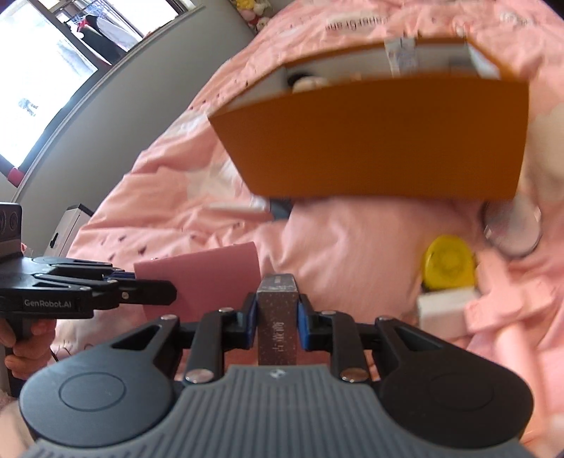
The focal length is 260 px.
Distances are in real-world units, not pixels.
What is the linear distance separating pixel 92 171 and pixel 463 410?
1619 millimetres

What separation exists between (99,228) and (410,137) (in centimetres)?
43.1

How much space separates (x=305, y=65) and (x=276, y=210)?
0.789 ft

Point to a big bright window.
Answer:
(46,70)

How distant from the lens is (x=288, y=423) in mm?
41

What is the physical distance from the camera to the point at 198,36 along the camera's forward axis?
1.433 meters

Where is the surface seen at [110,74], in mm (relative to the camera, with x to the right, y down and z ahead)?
(-994, -959, 1100)

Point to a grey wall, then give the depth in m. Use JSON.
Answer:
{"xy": [148, 88], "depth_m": 1.297}

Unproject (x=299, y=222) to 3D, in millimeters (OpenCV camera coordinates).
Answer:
(22, -15, 275)

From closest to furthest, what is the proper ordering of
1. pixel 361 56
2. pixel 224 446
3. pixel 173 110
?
1. pixel 224 446
2. pixel 361 56
3. pixel 173 110

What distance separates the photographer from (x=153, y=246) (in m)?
0.303

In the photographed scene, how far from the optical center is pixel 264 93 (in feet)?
1.070

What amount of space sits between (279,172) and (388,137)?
12.1cm

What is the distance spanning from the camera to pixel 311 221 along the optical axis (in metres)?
0.270

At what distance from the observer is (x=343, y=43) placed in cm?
50.7

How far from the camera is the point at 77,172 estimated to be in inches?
43.65

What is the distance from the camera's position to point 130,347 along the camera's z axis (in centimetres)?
6.8

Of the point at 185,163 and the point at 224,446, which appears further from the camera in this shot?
the point at 185,163

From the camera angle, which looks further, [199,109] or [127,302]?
[199,109]

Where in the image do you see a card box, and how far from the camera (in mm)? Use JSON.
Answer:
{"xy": [277, 310], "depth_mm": 119}
